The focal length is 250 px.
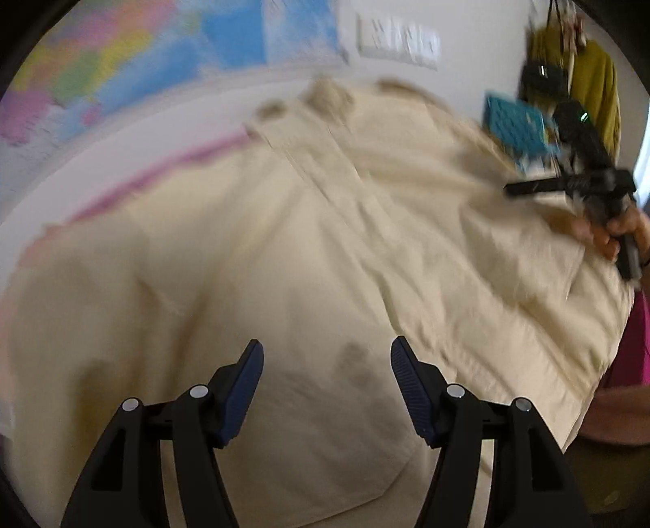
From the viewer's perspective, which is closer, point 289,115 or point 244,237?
point 244,237

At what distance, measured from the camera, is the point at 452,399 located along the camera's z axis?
0.066 metres

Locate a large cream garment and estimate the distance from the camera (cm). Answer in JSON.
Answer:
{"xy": [308, 251], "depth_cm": 20.4}

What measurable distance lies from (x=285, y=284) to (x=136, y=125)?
0.331 metres

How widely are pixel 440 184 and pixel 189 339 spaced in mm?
312

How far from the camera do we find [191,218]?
20.9cm

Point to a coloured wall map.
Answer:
(141, 57)

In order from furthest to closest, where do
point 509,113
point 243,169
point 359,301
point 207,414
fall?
1. point 509,113
2. point 243,169
3. point 359,301
4. point 207,414

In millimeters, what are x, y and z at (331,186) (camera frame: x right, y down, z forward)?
(6, -100, 264)

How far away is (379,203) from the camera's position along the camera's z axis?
255mm

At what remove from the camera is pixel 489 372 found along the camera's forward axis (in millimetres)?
121

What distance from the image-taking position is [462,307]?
0.163 meters

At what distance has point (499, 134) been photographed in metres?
0.607

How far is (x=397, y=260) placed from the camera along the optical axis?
0.203 m

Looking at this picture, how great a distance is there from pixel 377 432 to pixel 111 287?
0.223 meters

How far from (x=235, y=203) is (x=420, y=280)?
0.183m

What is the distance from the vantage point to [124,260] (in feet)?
0.544

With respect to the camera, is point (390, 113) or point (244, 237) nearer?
point (244, 237)

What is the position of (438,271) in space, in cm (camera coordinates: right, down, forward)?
(9.4, -0.5, 19.5)
